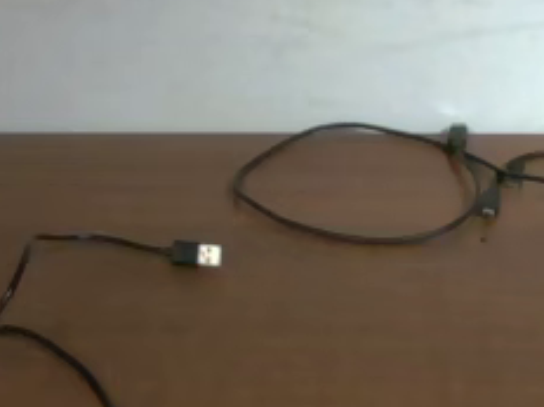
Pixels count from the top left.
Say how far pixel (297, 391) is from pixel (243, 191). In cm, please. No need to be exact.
Roughly 21 cm.

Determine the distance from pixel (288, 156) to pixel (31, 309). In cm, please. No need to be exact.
Roughly 23 cm.

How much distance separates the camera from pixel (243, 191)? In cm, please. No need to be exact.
Roughly 55 cm.

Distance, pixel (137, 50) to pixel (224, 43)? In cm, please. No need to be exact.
Roughly 7 cm.

